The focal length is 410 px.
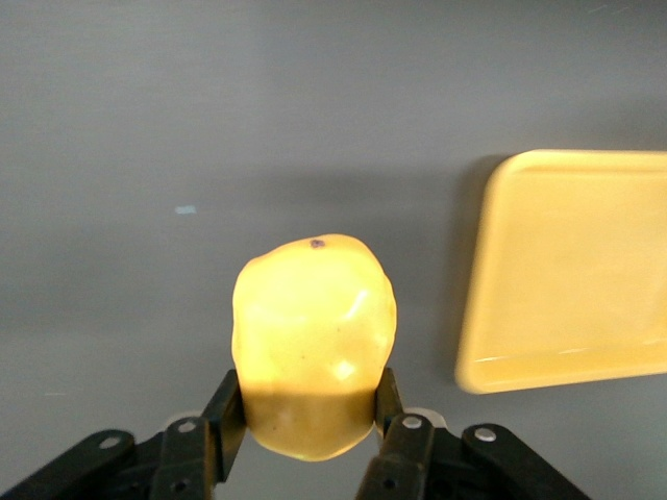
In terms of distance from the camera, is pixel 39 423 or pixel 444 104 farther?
pixel 39 423

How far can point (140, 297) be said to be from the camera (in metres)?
0.355

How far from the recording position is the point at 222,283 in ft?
1.201

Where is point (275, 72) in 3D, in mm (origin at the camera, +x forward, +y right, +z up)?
(315, -48, 143)

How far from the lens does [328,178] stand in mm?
352

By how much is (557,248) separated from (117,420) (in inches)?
18.87

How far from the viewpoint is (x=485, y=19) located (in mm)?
332

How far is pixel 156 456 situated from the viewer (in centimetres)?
11.0

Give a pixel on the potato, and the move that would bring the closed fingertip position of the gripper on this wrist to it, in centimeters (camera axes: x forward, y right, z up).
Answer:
(313, 340), offset (-3.6, 0.3, 3.5)

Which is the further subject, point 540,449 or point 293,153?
point 540,449

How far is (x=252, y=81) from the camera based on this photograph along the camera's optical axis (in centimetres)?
31.4

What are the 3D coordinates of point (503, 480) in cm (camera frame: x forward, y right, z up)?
(9.1, 3.8, -5.2)

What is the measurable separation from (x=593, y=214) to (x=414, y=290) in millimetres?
205

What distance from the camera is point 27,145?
0.979ft

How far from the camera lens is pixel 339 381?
0.134 m

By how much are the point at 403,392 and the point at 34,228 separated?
385mm

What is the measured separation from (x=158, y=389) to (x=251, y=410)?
0.967ft

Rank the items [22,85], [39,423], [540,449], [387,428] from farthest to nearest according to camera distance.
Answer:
[540,449], [39,423], [22,85], [387,428]
